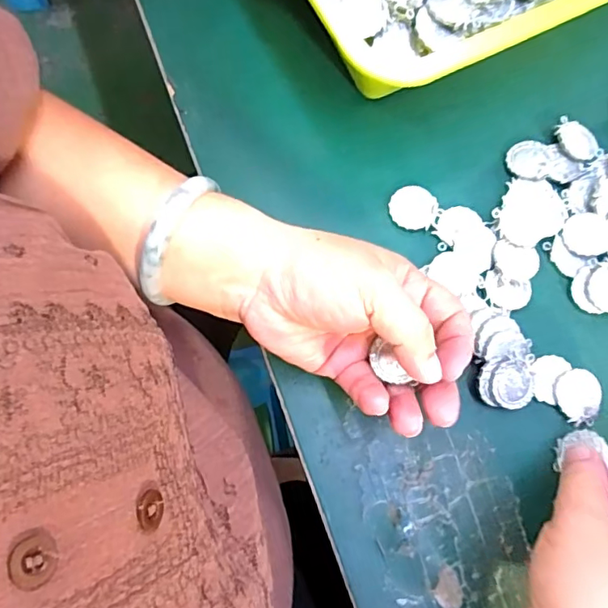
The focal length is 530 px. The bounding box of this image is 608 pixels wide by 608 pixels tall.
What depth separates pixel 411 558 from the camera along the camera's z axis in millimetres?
275

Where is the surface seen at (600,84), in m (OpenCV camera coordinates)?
(0.198, -0.147, 0.352)

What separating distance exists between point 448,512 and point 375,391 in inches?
3.87

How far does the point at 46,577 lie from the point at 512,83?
1.211 ft

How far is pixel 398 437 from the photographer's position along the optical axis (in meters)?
0.290

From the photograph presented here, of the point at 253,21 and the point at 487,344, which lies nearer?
the point at 487,344

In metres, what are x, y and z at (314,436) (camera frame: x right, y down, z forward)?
(0.006, 0.073, 0.290)

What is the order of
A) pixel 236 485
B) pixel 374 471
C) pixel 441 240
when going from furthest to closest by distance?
pixel 441 240 → pixel 374 471 → pixel 236 485

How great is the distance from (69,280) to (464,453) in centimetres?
22.0

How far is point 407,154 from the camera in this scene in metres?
0.333

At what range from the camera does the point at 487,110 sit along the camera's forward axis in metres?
0.346

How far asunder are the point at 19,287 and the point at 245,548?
139 millimetres

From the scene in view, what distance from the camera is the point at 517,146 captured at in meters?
0.334

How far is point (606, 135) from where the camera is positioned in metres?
0.342

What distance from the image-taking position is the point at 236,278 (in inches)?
9.60

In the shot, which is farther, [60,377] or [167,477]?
[167,477]

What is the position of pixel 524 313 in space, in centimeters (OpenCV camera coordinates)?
(13.0, 0.5, 31.0)

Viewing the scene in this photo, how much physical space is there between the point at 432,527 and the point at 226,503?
0.378ft

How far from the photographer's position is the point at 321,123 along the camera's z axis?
33.5 cm

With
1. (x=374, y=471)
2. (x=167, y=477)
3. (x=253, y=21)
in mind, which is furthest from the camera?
(x=253, y=21)

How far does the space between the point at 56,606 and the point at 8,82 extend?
205 millimetres

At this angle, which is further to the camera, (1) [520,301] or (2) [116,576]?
(1) [520,301]

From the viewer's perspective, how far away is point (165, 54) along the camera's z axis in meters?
0.342
